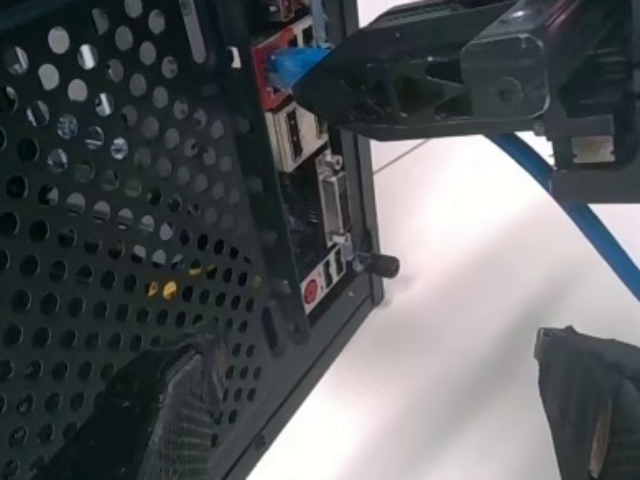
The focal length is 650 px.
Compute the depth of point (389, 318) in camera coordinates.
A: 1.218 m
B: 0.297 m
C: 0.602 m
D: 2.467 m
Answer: B
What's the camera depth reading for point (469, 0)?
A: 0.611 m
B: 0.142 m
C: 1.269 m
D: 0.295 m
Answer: B
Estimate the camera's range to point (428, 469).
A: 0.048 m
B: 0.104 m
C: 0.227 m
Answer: C
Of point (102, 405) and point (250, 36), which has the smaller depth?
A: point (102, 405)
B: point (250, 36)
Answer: A
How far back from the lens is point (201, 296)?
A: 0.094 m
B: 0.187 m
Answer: B
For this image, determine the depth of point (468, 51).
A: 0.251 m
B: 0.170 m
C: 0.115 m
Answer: C
